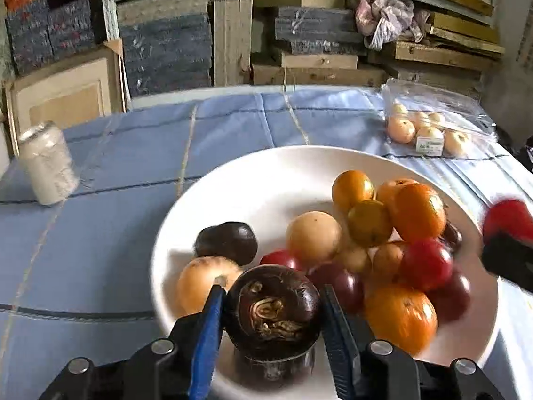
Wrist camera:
If this photo were rotated 180 degrees, which side of the small dark brown round fruit near (272, 309) would the yellow-orange round fruit near (401, 316) be on: left or right?
a) right
b) left
b)
If the image is cropped to the columns between its left edge and the small dark brown round fruit near (272, 309)'s center, is the yellow-orange round fruit near (401, 316)'s center inside the crop?
a) no
b) yes
a)
